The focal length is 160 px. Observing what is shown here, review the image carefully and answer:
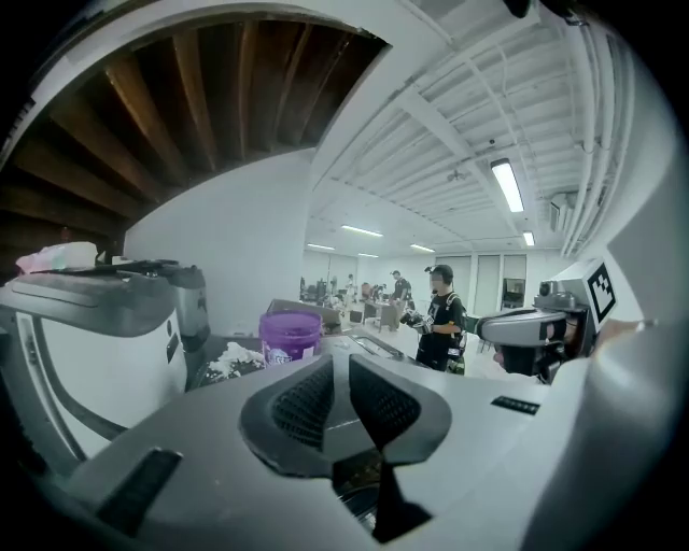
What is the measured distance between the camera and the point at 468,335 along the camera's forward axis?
239.0 centimetres

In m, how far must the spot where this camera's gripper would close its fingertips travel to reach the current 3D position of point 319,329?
0.297

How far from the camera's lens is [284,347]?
1.107ft

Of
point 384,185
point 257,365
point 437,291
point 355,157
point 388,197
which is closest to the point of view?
point 257,365

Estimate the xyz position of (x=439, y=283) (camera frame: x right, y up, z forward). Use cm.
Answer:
(97.6, -6.4, 143.2)

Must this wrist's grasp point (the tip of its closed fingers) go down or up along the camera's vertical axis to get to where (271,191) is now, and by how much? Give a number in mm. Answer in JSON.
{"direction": "up", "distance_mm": 861}

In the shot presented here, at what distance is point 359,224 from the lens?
3941 mm

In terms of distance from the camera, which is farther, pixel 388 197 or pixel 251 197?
pixel 388 197

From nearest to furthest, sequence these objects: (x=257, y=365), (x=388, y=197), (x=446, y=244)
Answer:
1. (x=257, y=365)
2. (x=388, y=197)
3. (x=446, y=244)

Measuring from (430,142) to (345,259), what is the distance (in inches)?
133.12

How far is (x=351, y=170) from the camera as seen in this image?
1.994m

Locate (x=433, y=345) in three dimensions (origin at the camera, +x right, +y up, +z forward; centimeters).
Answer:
(89.8, -66.1, 135.9)

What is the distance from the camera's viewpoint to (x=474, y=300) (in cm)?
411.1

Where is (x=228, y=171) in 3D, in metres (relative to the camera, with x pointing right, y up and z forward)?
(-0.976, 0.935, 1.124)

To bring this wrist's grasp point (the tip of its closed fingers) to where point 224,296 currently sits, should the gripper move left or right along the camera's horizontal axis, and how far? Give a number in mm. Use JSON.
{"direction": "left", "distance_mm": 996}

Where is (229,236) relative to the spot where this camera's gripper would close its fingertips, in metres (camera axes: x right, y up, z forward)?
(-0.943, 0.403, 1.107)

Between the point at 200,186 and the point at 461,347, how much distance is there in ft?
8.993

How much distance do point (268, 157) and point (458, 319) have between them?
2.273m

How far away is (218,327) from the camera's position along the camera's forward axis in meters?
1.206

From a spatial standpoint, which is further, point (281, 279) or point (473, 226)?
point (473, 226)

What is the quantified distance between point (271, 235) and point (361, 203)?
209.0 cm

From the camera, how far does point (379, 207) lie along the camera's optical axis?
2979 mm

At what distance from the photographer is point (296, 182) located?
147.1 centimetres

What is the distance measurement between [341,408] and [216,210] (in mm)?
1588

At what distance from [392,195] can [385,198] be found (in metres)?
0.157

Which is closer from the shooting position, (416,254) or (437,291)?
(437,291)

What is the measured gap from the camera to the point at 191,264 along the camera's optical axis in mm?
1070
